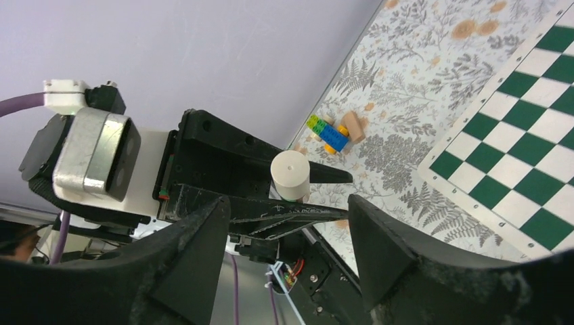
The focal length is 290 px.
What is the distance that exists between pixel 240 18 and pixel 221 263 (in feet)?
2.149

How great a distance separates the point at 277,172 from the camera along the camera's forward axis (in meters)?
0.173

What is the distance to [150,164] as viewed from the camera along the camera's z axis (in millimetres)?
187

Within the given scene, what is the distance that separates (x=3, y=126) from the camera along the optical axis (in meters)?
0.559

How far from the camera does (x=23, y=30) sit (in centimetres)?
51.6

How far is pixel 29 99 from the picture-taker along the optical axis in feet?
0.516

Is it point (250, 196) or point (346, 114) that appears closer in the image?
point (250, 196)

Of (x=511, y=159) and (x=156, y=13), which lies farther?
(x=156, y=13)

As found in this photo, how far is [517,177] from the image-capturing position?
0.378 m

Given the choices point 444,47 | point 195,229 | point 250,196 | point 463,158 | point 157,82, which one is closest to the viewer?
point 195,229

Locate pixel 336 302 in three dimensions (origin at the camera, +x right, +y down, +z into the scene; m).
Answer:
(0.080, 0.237, 0.507)

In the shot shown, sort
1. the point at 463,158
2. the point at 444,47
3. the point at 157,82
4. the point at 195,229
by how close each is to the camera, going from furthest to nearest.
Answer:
the point at 157,82
the point at 444,47
the point at 463,158
the point at 195,229

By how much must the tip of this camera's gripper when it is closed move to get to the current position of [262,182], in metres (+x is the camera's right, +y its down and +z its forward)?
(-0.022, -0.004, 0.095)

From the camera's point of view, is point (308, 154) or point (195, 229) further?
point (308, 154)

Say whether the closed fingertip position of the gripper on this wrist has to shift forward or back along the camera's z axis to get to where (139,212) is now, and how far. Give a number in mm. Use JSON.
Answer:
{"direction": "forward", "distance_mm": 31}

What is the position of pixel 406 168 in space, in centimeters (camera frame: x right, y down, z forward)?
(20.1, 0.5, 50.3)

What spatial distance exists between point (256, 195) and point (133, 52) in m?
0.533

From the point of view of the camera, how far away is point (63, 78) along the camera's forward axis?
57.1 centimetres

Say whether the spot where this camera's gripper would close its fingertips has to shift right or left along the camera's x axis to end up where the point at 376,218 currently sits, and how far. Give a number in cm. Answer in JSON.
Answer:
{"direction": "right", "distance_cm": 3.2}

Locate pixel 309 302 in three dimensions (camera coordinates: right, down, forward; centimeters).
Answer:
(3.7, 25.5, 54.6)

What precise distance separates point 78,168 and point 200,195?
0.066 meters

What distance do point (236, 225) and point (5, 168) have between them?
65.1 centimetres

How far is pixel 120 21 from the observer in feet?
1.865

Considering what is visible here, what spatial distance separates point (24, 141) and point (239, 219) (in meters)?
0.636

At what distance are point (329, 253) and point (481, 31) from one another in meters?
0.469

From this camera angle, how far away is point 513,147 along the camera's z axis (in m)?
0.394

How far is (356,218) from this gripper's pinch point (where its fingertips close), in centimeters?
3.6
